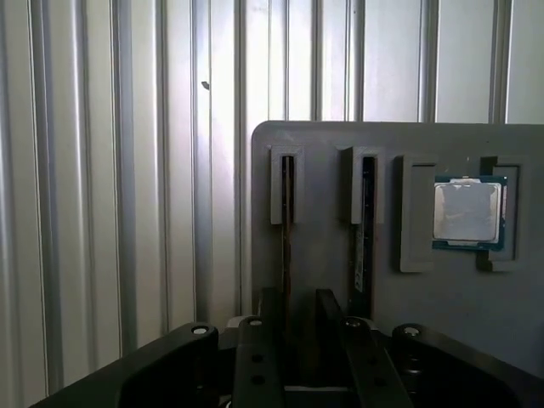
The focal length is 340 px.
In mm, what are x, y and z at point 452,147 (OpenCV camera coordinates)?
(92, -31, 170)

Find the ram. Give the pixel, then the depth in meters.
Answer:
(286, 230), 0.163 meters

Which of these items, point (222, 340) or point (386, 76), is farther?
point (386, 76)

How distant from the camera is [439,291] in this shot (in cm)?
17.6

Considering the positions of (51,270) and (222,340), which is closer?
(222,340)

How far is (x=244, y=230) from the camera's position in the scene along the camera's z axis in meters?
0.178

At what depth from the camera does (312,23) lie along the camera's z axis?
0.563ft

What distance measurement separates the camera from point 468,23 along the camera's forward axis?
17.4 centimetres

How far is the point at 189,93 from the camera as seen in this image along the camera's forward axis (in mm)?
172

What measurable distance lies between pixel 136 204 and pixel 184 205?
0.025 meters

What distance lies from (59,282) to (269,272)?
0.112 metres

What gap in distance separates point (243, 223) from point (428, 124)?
10.8 cm

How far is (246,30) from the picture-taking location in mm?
171

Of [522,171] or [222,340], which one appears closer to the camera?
[222,340]

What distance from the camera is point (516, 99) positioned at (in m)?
0.178

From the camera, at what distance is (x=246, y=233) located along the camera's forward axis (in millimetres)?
178

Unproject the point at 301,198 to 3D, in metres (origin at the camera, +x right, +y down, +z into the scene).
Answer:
(0.013, -0.004, 0.155)

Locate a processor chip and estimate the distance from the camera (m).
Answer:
(465, 212), 0.166 m

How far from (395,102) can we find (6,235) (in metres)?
0.216
